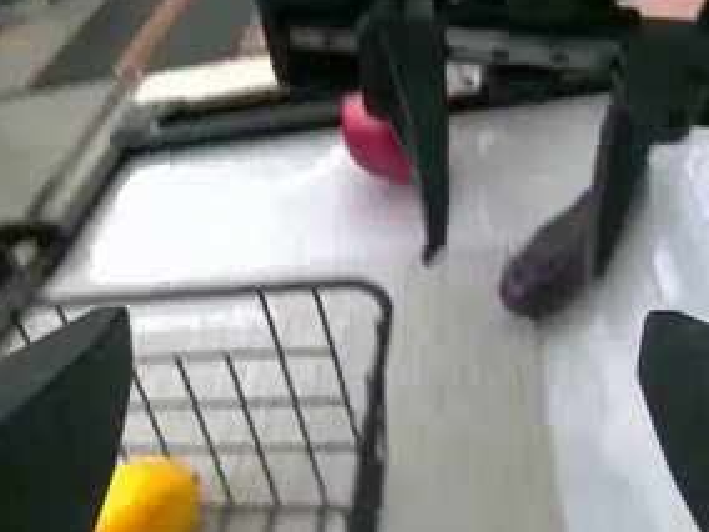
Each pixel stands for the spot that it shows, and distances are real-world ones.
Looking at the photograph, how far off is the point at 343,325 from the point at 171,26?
3.215 meters

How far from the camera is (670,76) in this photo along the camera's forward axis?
9.78 inches

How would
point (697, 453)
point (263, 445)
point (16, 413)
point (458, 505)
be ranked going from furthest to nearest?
point (263, 445) > point (458, 505) > point (697, 453) > point (16, 413)

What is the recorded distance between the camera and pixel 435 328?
47.7cm

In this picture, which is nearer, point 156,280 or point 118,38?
point 156,280

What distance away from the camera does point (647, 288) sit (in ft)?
1.523

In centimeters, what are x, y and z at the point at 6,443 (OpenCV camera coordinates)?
(-3.1, 1.6, 7.2)

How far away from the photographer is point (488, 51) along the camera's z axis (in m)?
0.270

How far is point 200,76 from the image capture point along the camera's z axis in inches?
32.65

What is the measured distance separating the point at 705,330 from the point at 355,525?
30.8cm

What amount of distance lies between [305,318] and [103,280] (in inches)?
6.86

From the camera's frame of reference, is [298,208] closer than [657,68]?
No

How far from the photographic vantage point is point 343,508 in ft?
1.295

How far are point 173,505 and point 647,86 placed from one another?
27.5 cm

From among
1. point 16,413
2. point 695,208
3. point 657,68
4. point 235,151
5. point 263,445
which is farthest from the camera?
point 235,151

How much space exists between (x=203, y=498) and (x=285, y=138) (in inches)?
13.98

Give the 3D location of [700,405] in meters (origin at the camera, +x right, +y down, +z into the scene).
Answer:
(0.040, 0.016, 0.096)

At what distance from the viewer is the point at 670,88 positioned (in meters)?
0.250

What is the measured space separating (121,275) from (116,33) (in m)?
3.252

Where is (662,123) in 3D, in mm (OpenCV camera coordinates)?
(98, -45, 258)

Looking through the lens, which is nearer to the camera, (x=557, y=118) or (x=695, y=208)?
(x=695, y=208)

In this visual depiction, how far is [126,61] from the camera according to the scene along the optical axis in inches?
127.33

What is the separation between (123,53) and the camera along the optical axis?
331.6 cm
